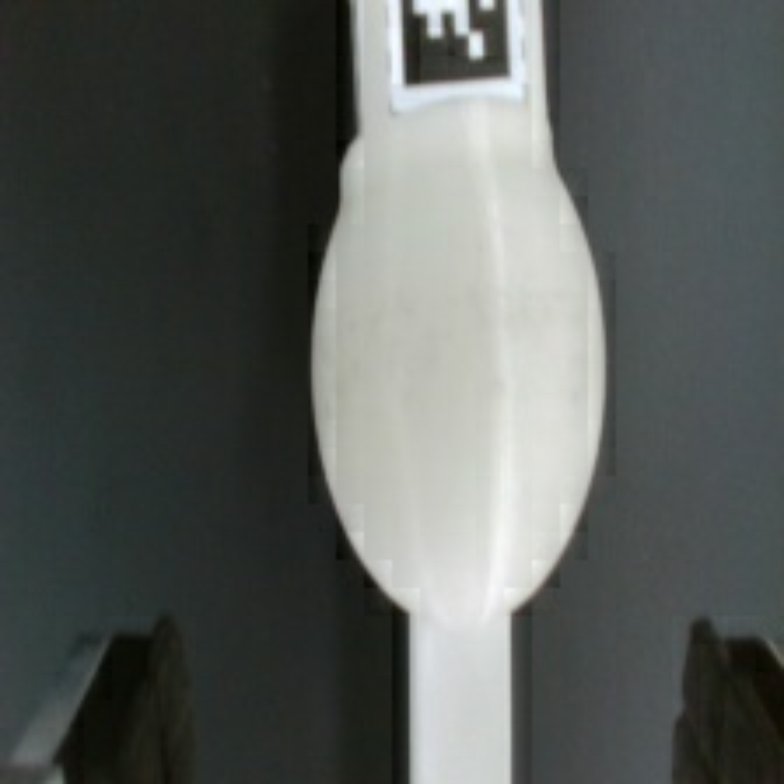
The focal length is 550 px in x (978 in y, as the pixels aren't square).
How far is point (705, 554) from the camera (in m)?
0.155
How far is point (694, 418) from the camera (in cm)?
15.3
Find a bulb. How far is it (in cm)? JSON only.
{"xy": [456, 386], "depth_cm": 9.1}
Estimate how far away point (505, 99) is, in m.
0.101
